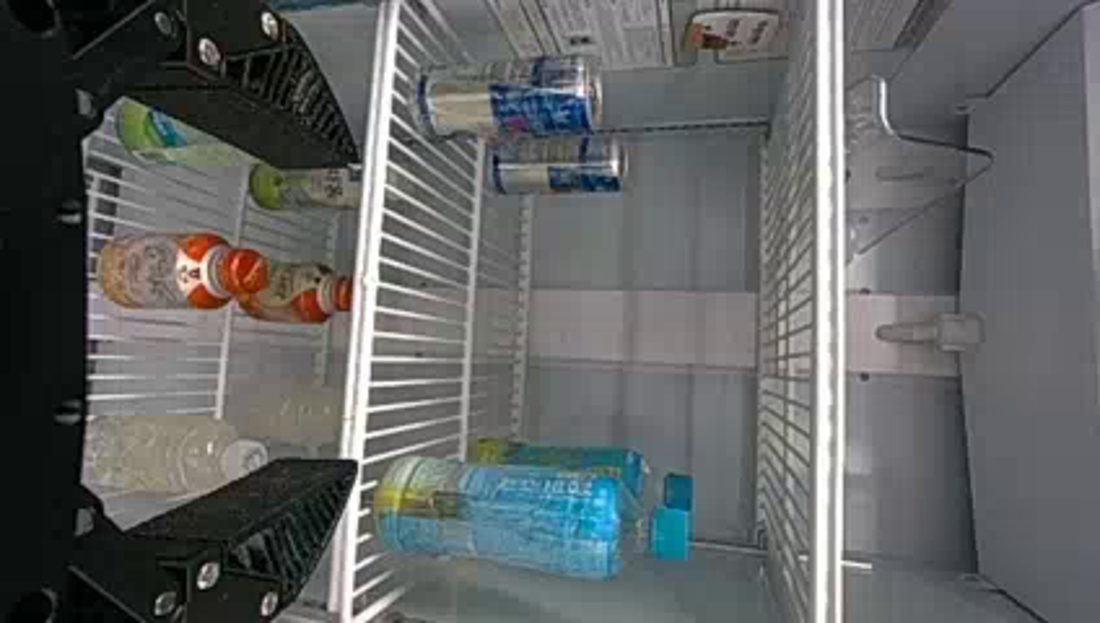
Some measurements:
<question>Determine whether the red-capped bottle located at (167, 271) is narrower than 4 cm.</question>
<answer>no</answer>
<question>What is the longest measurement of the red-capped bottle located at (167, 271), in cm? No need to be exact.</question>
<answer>End to end, the red-capped bottle located at (167, 271) spans about 14 cm.</answer>
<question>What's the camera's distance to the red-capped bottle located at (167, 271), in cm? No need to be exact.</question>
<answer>In this image, the depth of the red-capped bottle located at (167, 271) is roughly 44 cm.</answer>
